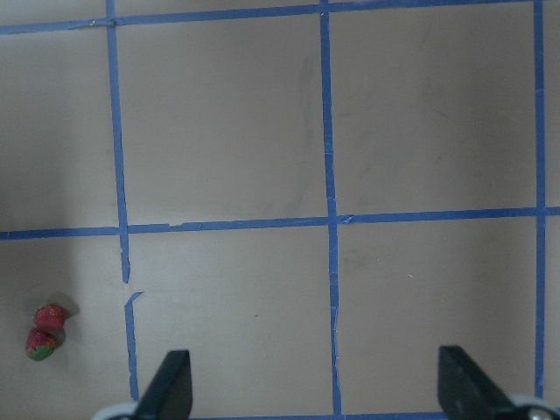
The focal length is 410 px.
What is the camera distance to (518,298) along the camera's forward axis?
46.9 centimetres

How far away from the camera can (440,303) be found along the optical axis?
47.2cm

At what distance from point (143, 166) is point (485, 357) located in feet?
1.500

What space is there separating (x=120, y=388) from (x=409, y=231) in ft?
1.286

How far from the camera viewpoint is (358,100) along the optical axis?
459 mm

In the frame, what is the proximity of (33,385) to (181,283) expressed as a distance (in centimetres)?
22.5

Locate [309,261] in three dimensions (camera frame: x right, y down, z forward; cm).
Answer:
(3.3, 5.8, 47.3)

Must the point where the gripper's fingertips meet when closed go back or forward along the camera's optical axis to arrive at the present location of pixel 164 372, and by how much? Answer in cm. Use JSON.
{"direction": "back", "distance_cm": 3.2}

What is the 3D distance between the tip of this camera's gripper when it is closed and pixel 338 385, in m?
0.359

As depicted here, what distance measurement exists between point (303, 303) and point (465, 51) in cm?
33.9

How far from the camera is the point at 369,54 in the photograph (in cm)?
45.5

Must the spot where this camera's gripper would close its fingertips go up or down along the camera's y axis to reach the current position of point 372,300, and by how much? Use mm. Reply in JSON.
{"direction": "down", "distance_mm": 46}

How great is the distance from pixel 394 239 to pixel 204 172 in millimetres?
232

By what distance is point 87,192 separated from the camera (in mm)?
475

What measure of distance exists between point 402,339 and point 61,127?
468 mm

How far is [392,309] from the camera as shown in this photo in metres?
0.474

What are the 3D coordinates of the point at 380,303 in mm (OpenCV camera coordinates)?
(115, 107, 474)

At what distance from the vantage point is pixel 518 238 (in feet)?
1.524

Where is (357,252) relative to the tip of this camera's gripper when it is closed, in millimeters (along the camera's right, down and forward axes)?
(76, -10, 311)

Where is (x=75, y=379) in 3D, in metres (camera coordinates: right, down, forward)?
(-0.249, 0.203, 0.490)

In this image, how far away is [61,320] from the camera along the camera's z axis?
1.529 feet

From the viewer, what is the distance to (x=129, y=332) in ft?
1.588
